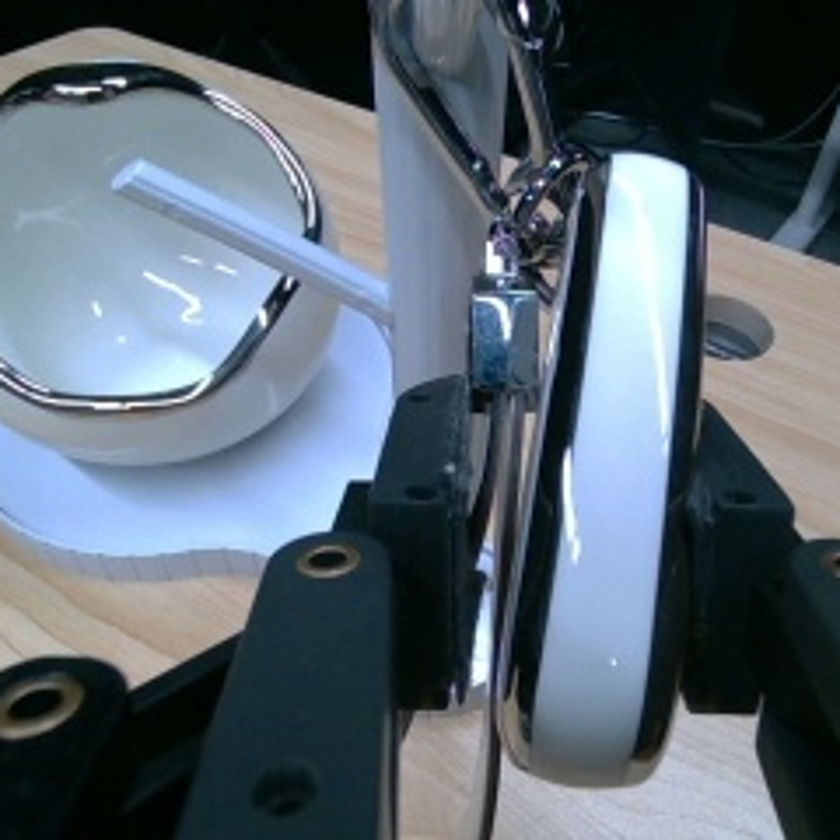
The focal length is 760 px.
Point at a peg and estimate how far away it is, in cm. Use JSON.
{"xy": [253, 239], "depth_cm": 13.5}
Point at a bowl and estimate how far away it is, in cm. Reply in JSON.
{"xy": [96, 264], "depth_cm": 28.6}
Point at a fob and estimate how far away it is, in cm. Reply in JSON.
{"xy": [610, 456], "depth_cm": 7.8}
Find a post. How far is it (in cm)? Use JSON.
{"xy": [435, 225], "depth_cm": 11.3}
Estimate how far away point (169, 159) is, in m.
0.268
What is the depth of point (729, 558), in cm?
7.6
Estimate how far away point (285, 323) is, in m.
0.234
